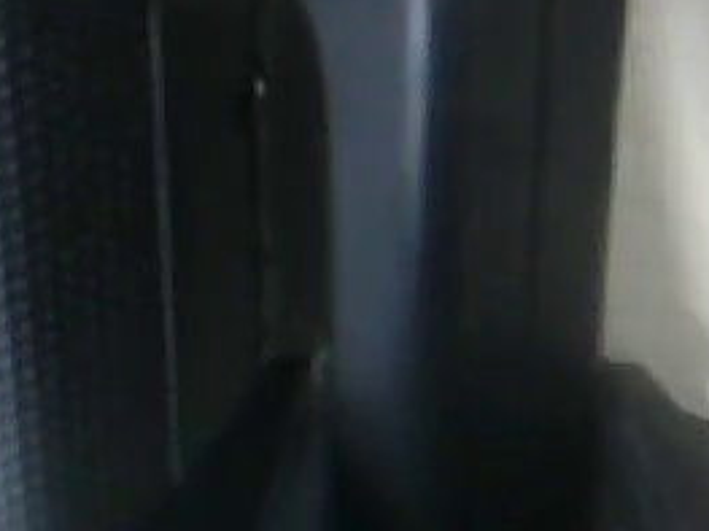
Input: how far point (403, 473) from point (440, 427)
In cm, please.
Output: 0.5cm
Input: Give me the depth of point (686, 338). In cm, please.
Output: 22.0cm
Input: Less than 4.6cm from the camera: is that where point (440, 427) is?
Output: no
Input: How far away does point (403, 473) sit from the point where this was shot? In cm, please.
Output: 9.8cm
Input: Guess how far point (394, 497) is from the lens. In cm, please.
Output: 9.9cm
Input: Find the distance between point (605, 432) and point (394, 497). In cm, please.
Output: 1.8cm
